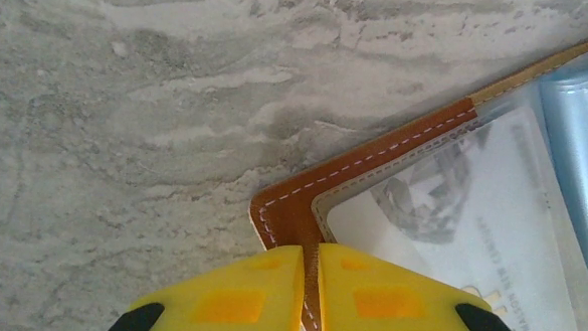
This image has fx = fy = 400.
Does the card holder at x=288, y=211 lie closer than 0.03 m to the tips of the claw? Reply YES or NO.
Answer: YES
